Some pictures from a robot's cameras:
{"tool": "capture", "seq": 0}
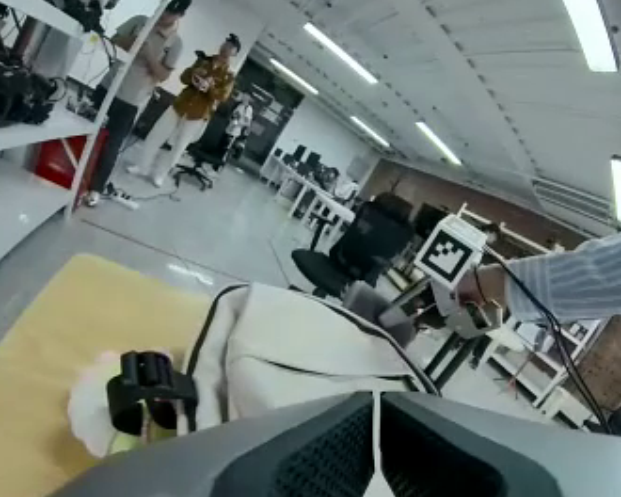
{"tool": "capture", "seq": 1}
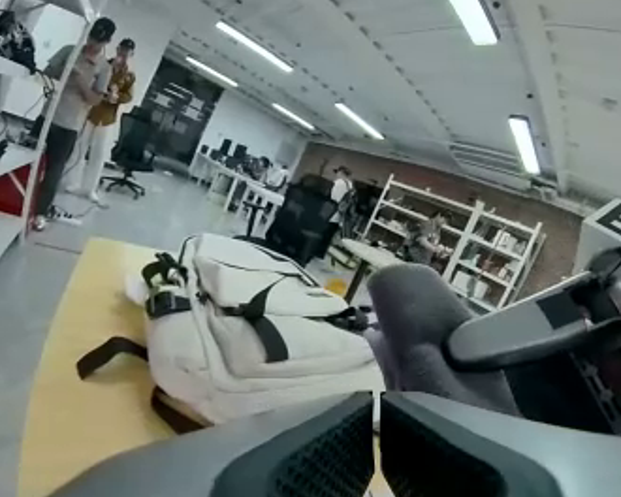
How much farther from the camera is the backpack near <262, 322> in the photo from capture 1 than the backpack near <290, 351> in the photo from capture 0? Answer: 0.06 m
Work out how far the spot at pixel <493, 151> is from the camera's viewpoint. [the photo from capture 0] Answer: 3.79 m
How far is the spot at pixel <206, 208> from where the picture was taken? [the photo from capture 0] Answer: 3.26 m
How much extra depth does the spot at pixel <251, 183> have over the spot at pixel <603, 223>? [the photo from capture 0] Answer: 2.59 m
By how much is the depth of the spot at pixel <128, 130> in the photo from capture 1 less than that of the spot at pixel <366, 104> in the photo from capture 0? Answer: 1.23 m
